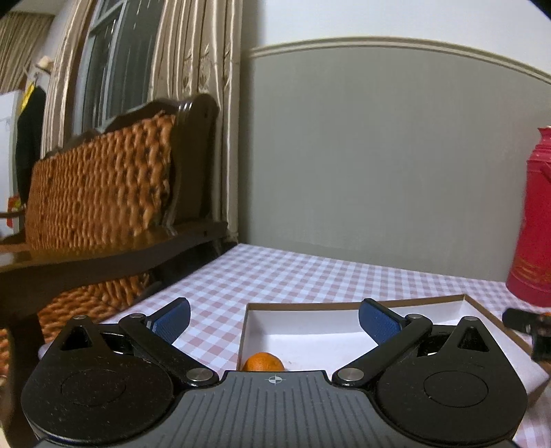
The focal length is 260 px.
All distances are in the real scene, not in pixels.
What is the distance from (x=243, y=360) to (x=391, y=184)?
0.491 m

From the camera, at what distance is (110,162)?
633mm

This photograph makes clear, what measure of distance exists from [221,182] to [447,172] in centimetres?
55.8

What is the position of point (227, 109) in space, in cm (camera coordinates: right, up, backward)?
(-12.6, 32.7, -59.6)

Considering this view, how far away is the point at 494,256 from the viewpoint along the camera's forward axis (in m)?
0.455

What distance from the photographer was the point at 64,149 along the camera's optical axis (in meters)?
0.884

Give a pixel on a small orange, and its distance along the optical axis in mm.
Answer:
(263, 362), 211 mm

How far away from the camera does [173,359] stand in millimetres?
67

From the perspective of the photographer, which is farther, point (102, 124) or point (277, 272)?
point (102, 124)

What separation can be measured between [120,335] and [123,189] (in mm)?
637

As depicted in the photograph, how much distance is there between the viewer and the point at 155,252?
436mm

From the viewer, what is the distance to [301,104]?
1.889 feet

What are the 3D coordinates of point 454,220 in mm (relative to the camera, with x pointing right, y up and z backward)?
(408, 40, -488)

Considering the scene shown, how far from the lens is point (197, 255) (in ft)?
1.902

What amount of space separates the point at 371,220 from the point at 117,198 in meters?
0.655

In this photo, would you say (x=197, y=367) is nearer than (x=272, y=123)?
Yes

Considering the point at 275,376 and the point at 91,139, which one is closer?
the point at 275,376

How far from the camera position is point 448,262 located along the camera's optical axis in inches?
20.18

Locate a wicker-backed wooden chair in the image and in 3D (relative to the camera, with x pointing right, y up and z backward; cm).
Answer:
(103,193), at (-51.0, 13.0, -63.1)
